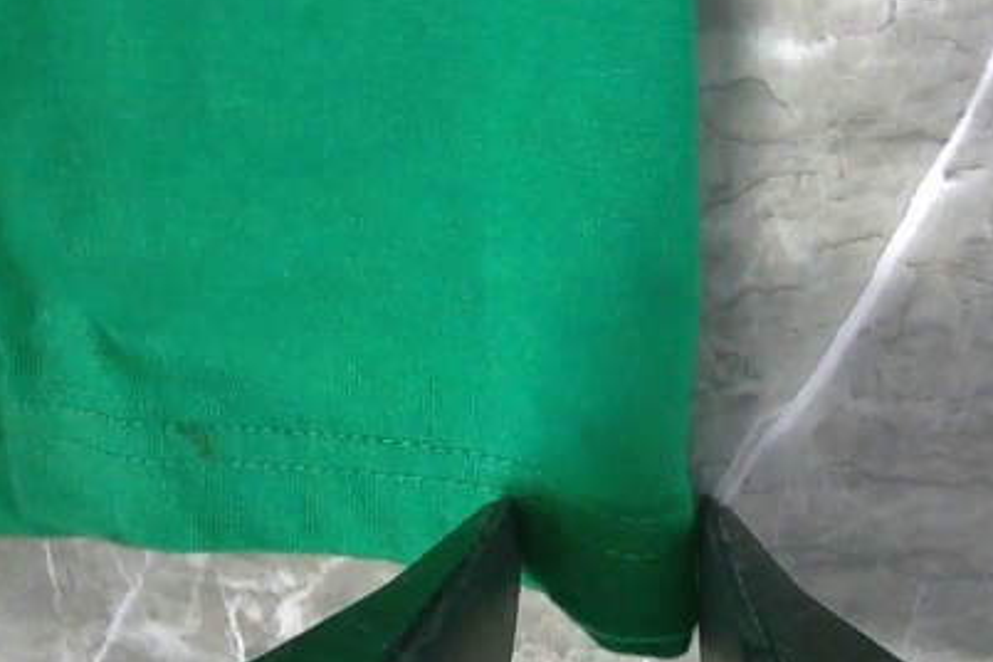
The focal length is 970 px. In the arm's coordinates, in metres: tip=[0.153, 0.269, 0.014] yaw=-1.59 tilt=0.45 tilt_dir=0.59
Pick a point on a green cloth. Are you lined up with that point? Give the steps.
Green cloth: at (265, 144)
Going straight down, the gripper lands at: (605, 530)
Offset right in the picture ~ -0.047 m
Offset up in the picture ~ 0.056 m
Picture right, in the arm's axes = (cos(yaw), sin(yaw)) = (cos(-1.59), sin(-1.59)) = (-0.019, -1.000)
Picture up, in the arm's axes = (-sin(yaw), cos(yaw)) = (1.000, -0.019)
Move = offset right * picture right + offset up * picture up = -0.047 * (-0.019, -1.000) + 0.056 * (1.000, -0.019) = (0.057, 0.046) m
Target = tip + move = (0.153, 0.269) + (0.057, 0.046) = (0.210, 0.315) m
Distance to move = sqrt(0.057**2 + 0.046**2) = 0.073 m
Lined up (within 0.02 m)? 0.073 >= 0.02, so no
